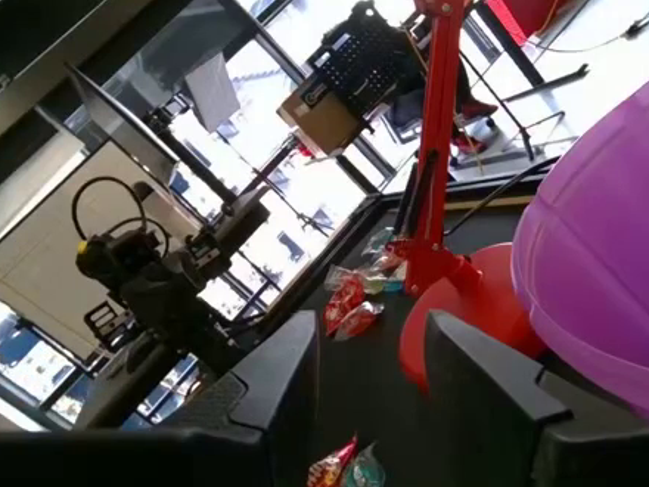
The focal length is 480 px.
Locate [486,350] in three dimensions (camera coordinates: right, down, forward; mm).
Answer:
(28, 18, 81)

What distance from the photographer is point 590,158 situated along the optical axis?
20.9 centimetres

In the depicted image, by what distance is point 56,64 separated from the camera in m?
3.565

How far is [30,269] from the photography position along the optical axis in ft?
10.106

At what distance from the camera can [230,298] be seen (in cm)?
373.6

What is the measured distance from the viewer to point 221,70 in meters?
3.469

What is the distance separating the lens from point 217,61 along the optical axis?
134.68 inches

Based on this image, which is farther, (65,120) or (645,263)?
(65,120)

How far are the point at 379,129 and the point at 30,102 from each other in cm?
263.0

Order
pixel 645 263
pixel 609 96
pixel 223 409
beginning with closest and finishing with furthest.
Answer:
1. pixel 223 409
2. pixel 645 263
3. pixel 609 96

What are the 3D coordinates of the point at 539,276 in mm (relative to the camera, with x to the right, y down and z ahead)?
(82, 13, 180)

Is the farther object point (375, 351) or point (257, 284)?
point (257, 284)

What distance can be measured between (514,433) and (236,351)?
2.380 ft

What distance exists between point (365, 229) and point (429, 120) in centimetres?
45.0

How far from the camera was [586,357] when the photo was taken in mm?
120

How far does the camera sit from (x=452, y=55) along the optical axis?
1.199 ft

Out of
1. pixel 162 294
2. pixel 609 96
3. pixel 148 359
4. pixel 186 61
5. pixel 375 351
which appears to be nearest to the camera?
pixel 375 351

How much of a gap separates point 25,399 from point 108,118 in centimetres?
302.4

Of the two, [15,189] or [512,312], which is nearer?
[512,312]

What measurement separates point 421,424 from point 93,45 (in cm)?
409.0

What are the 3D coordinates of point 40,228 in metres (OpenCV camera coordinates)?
(-1.835, -0.099, 3.111)

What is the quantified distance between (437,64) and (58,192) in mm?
3333

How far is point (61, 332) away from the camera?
3146 millimetres
